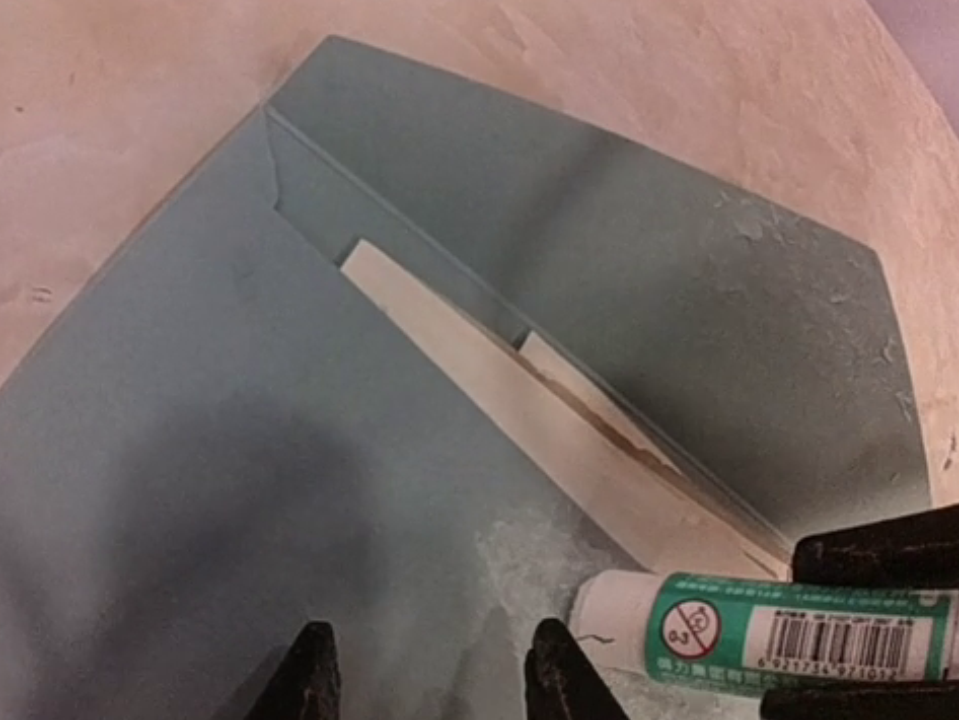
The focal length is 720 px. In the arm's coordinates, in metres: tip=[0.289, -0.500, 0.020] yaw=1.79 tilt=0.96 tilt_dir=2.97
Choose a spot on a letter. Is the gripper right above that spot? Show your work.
Letter: pixel (473, 378)
Going straight down, the gripper lands at: (404, 645)
Error right in the image ≈ 0.013 m
Error up in the image ≈ 0.045 m
Image right, in the arm's axes = (cos(yaw), sin(yaw)) = (cos(1.79), sin(1.79)) = (-0.217, 0.976)
Image up, in the arm's axes = (-sin(yaw), cos(yaw)) = (-0.976, -0.217)
Move = error right × image right + error up × image up = 0.013 × (-0.217, 0.976) + 0.045 × (-0.976, -0.217) = (-0.047, 0.003) m
Target = tip + move = (0.289, -0.500) + (-0.047, 0.003) = (0.242, -0.497) m
Length of the move = √((-0.047)² + 0.003²) = 0.047 m
Lined up (within 0.02 m)? 0.047 ≥ 0.02, so no
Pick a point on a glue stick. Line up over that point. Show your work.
Glue stick: pixel (726, 629)
Going straight down, the gripper lands at: (404, 645)
Error right in the image ≈ 0.038 m
Error up in the image ≈ -0.001 m
Image right, in the arm's axes = (cos(yaw), sin(yaw)) = (cos(1.79), sin(1.79)) = (-0.217, 0.976)
Image up, in the arm's axes = (-sin(yaw), cos(yaw)) = (-0.976, -0.217)
Move = error right × image right + error up × image up = 0.038 × (-0.217, 0.976) + (-0.001) × (-0.976, -0.217) = (-0.007, 0.037) m
Target = tip + move = (0.289, -0.500) + (-0.007, 0.037) = (0.282, -0.463) m
Length of the move = √((-0.007)² + 0.037²) = 0.038 m
Already lined up (within 0.02 m)? 0.038 ≥ 0.02, so no
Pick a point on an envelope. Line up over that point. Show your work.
Envelope: pixel (161, 479)
Going straight down, the gripper lands at: (404, 645)
Error right in the image ≈ -0.038 m
Error up in the image ≈ 0.024 m
Image right, in the arm's axes = (cos(yaw), sin(yaw)) = (cos(1.79), sin(1.79)) = (-0.217, 0.976)
Image up, in the arm's axes = (-sin(yaw), cos(yaw)) = (-0.976, -0.217)
Move = error right × image right + error up × image up = -0.038 × (-0.217, 0.976) + 0.024 × (-0.976, -0.217) = (-0.015, -0.042) m
Target = tip + move = (0.289, -0.500) + (-0.015, -0.042) = (0.274, -0.542) m
Length of the move = √((-0.015)² + (-0.042)²) = 0.045 m
Already lined up (within 0.02 m)? 0.045 ≥ 0.02, so no
